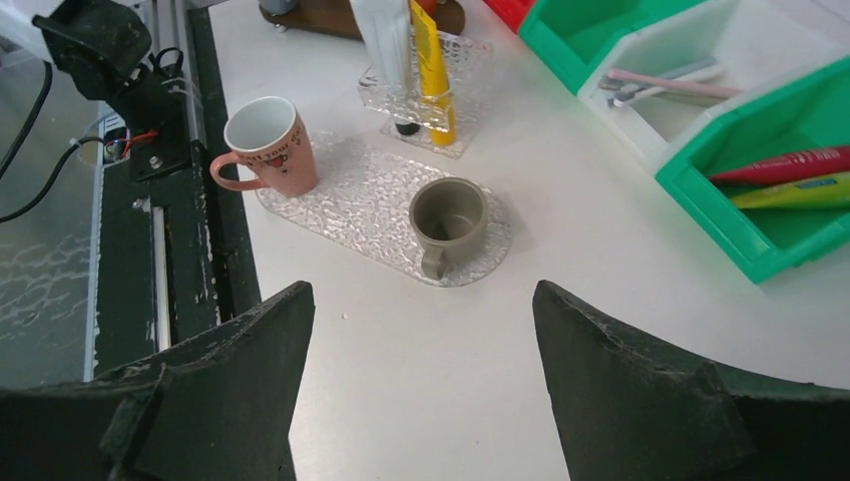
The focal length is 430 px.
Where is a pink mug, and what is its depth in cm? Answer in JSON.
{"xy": [279, 164], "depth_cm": 39.8}
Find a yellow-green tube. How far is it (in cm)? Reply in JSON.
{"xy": [819, 192], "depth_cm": 34.6}
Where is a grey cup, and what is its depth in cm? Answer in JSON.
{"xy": [450, 212], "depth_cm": 40.2}
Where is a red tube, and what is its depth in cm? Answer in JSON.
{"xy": [783, 169], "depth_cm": 36.2}
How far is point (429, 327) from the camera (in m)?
0.372
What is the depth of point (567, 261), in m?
0.384
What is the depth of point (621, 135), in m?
0.402
